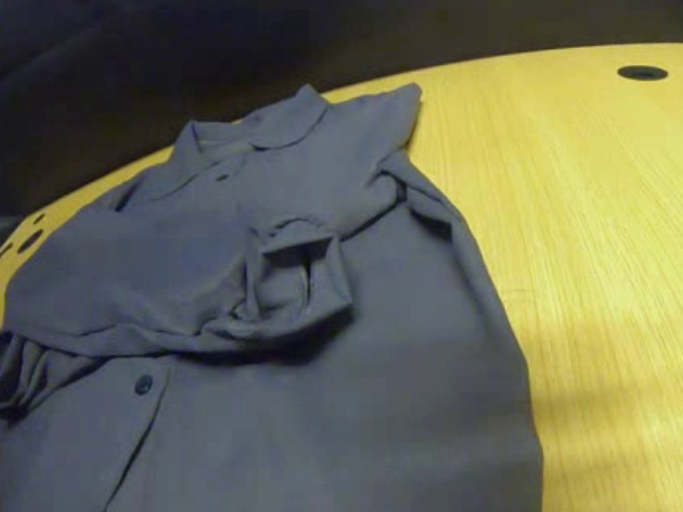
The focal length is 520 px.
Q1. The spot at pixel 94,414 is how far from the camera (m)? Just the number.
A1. 0.297

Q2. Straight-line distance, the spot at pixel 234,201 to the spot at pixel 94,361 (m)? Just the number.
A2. 0.192

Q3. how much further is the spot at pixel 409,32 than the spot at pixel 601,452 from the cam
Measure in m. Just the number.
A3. 0.399

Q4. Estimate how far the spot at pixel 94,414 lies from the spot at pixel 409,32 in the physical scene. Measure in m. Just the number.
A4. 0.544

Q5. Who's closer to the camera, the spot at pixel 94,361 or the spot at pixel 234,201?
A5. spot at pixel 94,361

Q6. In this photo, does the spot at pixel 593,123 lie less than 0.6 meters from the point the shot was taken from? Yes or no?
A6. Yes

